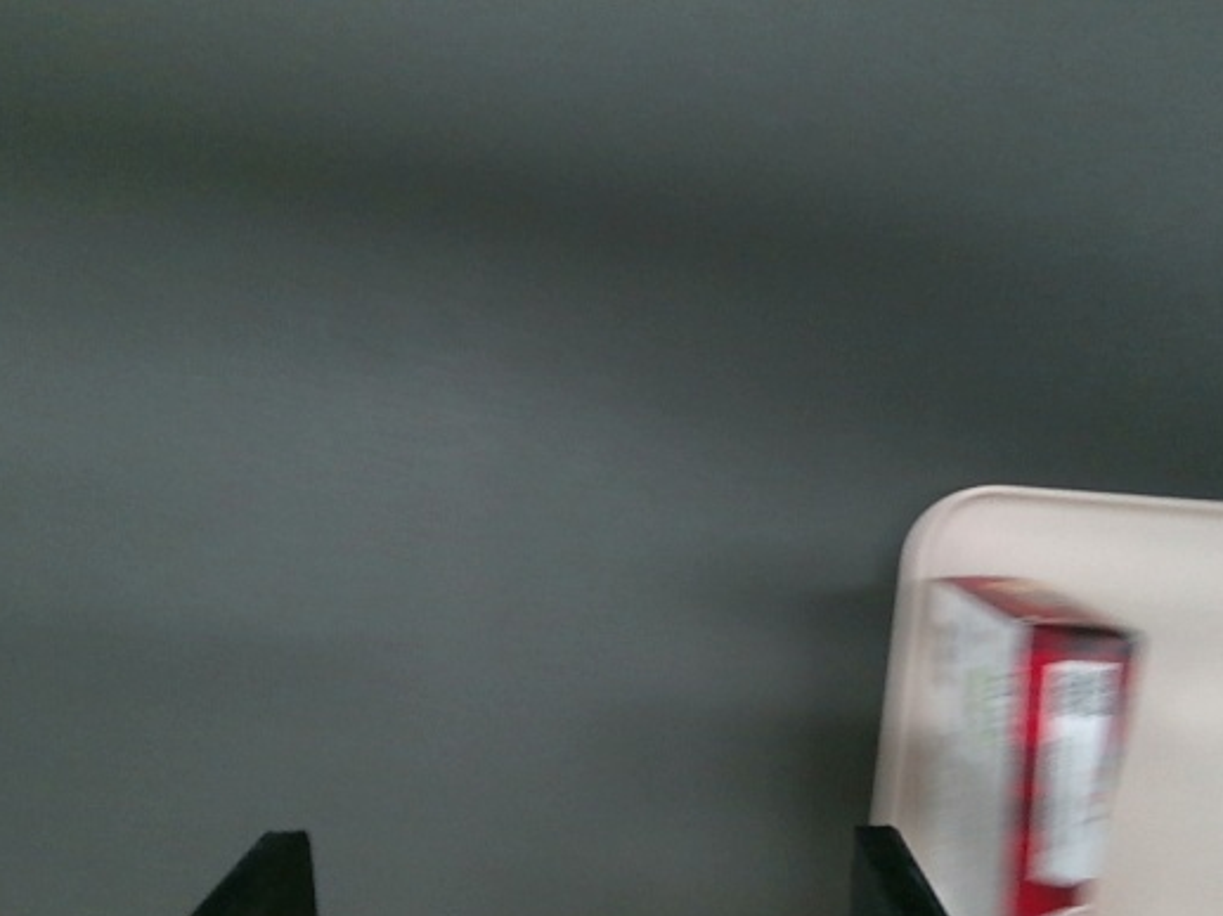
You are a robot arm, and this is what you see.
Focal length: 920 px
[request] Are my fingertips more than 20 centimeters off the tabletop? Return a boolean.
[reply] true
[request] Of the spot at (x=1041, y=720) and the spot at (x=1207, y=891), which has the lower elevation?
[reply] spot at (x=1207, y=891)
